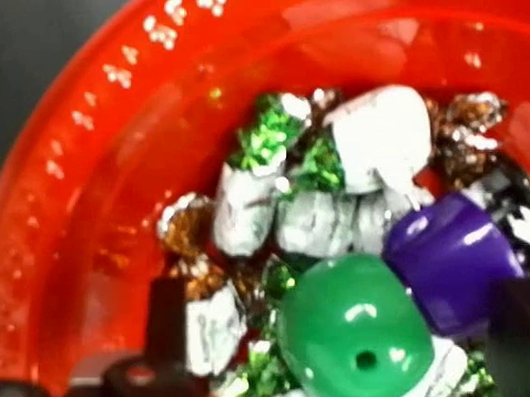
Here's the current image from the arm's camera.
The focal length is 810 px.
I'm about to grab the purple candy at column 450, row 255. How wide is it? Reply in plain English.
Around 2.2 centimetres across.

